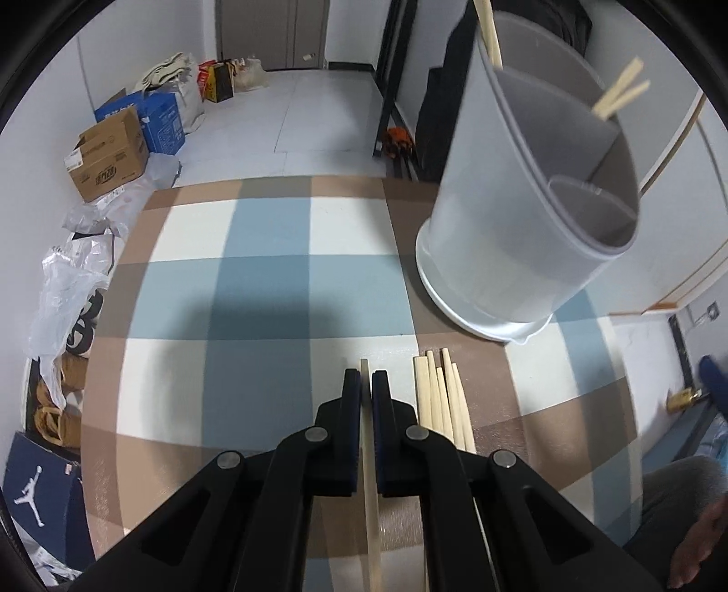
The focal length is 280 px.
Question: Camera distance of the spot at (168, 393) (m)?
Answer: 0.129 meters

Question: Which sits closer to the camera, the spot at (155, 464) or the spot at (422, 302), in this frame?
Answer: the spot at (155, 464)

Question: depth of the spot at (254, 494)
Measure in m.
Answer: 0.062 meters

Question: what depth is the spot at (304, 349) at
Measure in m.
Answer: 0.157 meters

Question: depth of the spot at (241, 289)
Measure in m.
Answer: 0.169 meters

